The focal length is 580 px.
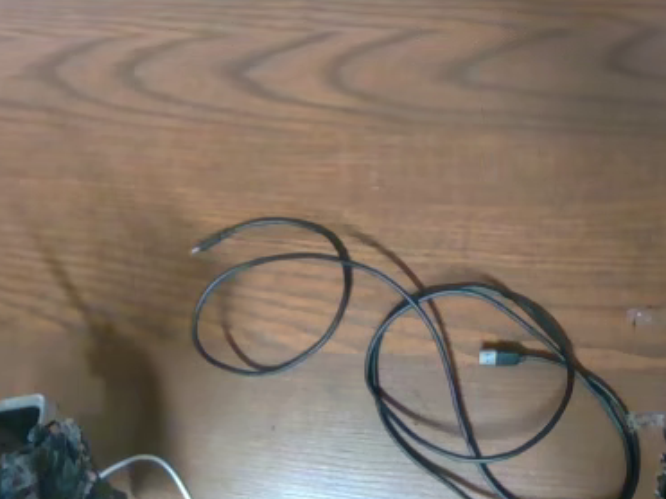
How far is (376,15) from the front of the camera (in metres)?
0.53

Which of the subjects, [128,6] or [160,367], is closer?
[160,367]

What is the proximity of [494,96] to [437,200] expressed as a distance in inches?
4.06

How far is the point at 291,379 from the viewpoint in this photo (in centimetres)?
48.1

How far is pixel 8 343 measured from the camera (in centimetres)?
53.8

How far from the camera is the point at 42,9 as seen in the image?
1.987 ft

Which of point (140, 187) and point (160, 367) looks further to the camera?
point (140, 187)

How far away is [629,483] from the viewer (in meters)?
0.41

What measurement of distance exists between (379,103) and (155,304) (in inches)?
10.41

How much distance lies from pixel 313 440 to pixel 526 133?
309 mm

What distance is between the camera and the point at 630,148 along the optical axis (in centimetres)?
46.4

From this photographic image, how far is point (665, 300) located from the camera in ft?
1.43

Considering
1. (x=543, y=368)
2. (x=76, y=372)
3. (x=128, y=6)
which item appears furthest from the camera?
(x=128, y=6)

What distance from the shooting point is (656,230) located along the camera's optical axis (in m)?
0.45

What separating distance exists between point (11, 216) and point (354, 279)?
0.34 m

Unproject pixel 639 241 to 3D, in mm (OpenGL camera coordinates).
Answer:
(242, 6, -448)

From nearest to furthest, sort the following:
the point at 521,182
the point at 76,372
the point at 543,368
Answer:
the point at 543,368
the point at 521,182
the point at 76,372

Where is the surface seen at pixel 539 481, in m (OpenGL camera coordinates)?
(0.157, -0.177, -0.427)

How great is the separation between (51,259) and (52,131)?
0.12m

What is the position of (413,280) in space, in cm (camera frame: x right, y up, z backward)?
(6.7, -2.6, -47.7)

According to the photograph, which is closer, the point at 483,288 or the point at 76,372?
the point at 483,288

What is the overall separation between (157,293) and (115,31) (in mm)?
265

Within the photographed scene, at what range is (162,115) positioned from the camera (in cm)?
55.4
